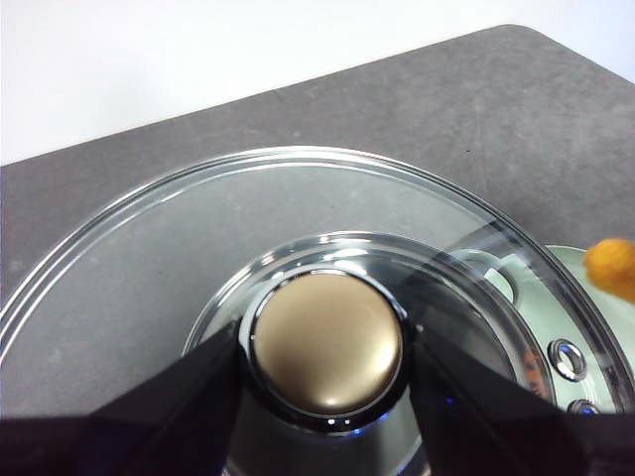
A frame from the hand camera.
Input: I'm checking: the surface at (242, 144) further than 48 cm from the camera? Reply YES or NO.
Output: YES
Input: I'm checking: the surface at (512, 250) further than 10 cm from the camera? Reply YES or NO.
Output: YES
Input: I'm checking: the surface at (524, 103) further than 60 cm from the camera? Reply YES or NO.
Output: YES
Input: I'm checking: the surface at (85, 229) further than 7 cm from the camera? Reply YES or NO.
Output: YES
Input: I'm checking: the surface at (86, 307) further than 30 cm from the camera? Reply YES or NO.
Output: YES
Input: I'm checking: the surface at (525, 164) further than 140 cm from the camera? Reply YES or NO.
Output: NO
